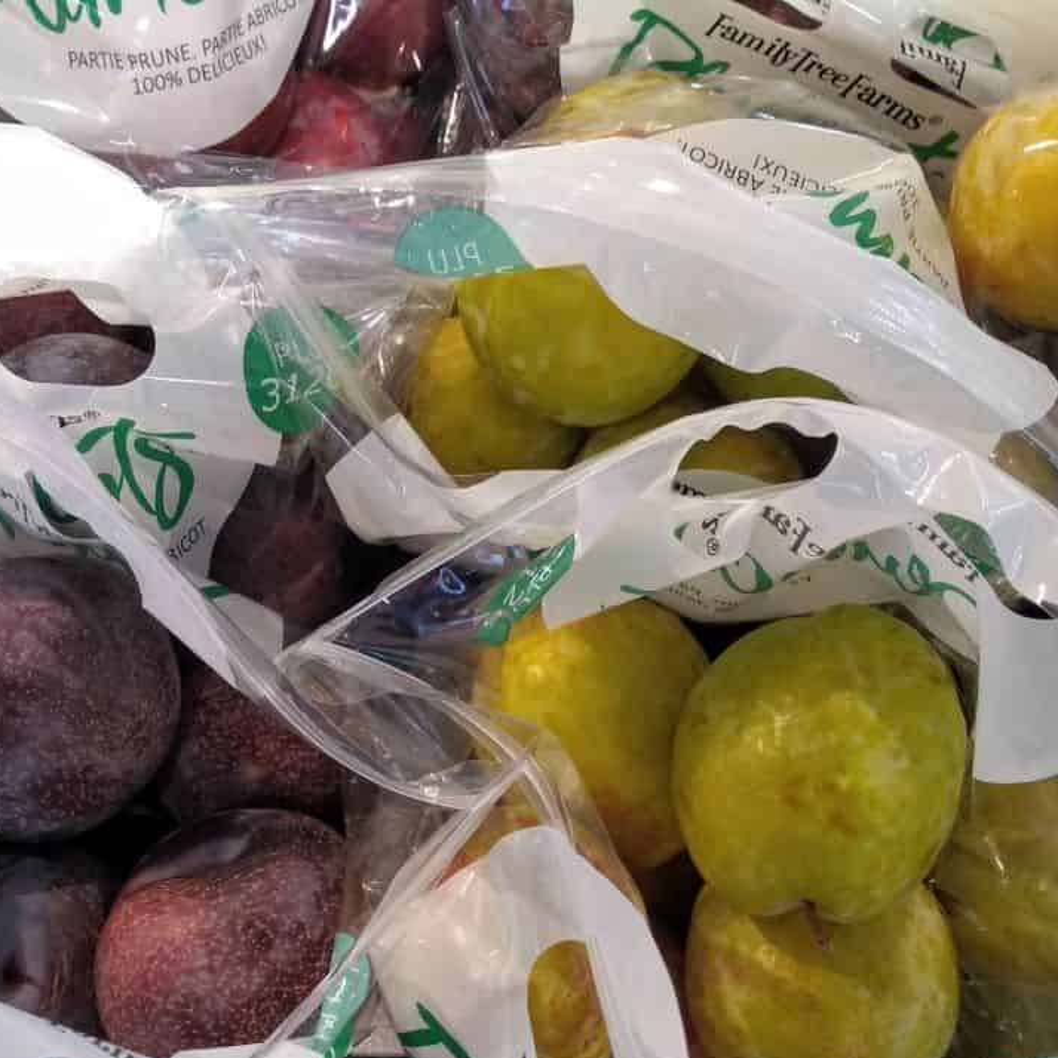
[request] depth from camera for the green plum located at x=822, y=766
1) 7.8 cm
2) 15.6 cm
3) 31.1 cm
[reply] 3)
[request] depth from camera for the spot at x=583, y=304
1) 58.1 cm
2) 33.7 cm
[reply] 2)
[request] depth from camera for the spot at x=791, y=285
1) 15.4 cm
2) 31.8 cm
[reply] 2)
